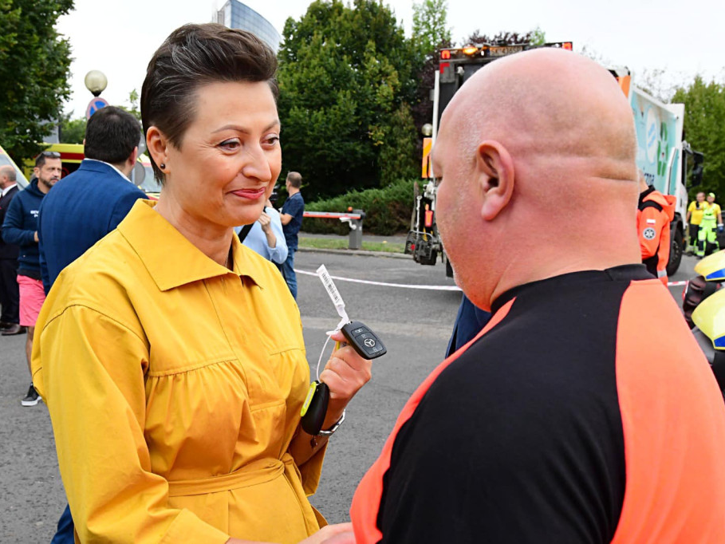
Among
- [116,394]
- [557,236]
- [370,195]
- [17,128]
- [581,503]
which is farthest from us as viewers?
[370,195]

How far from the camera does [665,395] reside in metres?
0.94

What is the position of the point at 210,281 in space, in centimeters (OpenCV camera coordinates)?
(-38, 2, 179)

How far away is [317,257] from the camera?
724 inches

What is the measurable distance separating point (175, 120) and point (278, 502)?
3.19 feet

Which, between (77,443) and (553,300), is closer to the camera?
(553,300)

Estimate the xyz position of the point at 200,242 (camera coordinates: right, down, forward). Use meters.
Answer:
(-0.42, -0.08, 1.86)

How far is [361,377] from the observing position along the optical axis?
6.43 feet

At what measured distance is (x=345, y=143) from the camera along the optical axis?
34.6m

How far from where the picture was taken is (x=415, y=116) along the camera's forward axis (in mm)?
35147

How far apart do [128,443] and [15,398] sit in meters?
4.98

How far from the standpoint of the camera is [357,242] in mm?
20787

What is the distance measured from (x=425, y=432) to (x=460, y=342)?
6.93ft

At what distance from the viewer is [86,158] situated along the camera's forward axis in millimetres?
3817

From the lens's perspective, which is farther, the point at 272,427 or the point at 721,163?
the point at 721,163

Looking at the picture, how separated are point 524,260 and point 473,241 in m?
0.10

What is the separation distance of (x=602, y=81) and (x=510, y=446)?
1.93 ft

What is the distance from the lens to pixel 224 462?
1652 millimetres

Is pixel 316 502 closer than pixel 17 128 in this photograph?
Yes

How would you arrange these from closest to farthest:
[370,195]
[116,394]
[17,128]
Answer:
[116,394] < [17,128] < [370,195]

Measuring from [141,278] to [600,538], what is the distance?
1.14 m

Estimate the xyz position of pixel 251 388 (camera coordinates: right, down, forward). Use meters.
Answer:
(-0.26, 0.28, 1.72)

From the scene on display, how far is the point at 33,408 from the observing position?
561 centimetres
